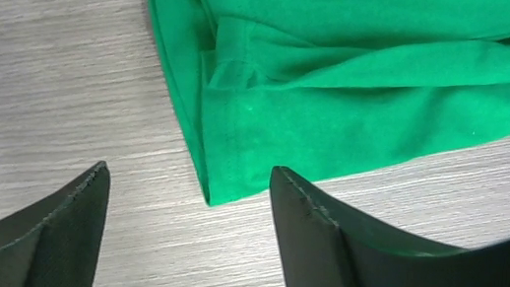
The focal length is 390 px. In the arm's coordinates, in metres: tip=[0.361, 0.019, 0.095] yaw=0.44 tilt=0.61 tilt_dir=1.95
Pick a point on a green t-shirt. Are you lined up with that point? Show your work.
Green t-shirt: at (335, 23)
Where the gripper would land, going straight down: (188, 120)
Error right in the image ~ 0.079 m
Error up in the image ~ 0.056 m
Image right, in the arm's axes = (cos(yaw), sin(yaw)) = (cos(0.44), sin(0.44)) = (0.905, 0.426)
Image up, in the arm's axes = (-sin(yaw), cos(yaw)) = (-0.426, 0.905)
Move = error right * image right + error up * image up = 0.079 * (0.905, 0.426) + 0.056 * (-0.426, 0.905) = (0.048, 0.084) m
New position = tip + move = (0.361, 0.019) + (0.048, 0.084) = (0.409, 0.103) m
Length of the move = sqrt(0.048**2 + 0.084**2) = 0.097 m
Lined up (within 0.02 m)? 0.097 >= 0.02, so no
